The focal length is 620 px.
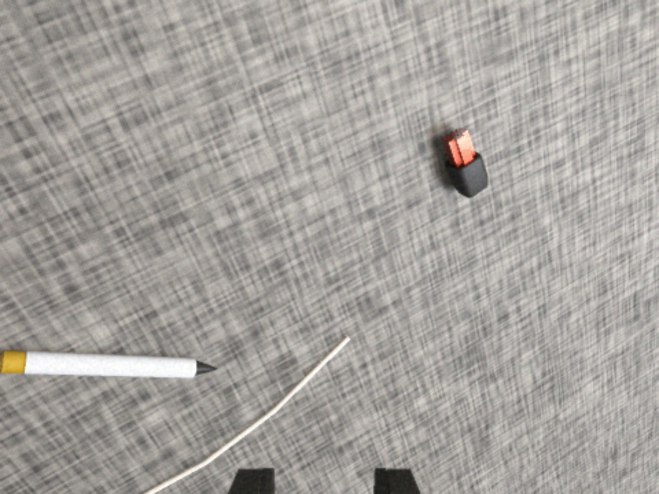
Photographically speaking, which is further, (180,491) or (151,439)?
(180,491)

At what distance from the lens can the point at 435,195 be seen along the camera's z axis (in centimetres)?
32.5

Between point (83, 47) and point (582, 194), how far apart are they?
11.26 inches

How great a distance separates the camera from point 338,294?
1.065 feet

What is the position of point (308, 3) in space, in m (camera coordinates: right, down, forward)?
(-0.009, -0.100, 0.255)

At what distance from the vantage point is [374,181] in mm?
305

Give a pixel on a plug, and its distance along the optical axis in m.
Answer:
(464, 163), 0.309 m

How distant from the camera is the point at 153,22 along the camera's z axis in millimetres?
233

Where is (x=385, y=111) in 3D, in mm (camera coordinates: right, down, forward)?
(26, -63, 292)

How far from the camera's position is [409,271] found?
1.113 feet

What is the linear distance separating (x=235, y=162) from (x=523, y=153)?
16.3 cm

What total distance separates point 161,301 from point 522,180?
0.672 ft

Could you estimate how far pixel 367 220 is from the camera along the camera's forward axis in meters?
0.313

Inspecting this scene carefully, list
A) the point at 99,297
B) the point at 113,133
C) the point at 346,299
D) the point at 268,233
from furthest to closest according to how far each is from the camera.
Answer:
1. the point at 346,299
2. the point at 268,233
3. the point at 99,297
4. the point at 113,133

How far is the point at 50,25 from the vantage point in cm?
21.9

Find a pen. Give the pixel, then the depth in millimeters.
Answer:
(99, 364), 272 millimeters

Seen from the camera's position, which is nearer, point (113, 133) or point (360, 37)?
point (113, 133)

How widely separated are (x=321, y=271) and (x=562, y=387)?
236mm

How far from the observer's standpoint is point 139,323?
0.926 feet
